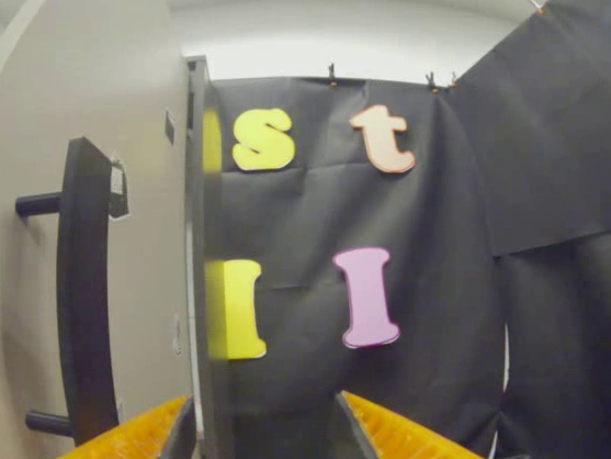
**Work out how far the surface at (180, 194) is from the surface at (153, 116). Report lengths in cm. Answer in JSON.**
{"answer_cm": 11.6}

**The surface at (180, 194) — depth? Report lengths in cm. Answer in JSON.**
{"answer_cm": 40.5}

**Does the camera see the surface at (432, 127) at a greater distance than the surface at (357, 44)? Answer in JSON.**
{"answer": false}

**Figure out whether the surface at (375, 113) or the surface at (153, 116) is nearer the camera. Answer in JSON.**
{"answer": "surface at (153, 116)"}

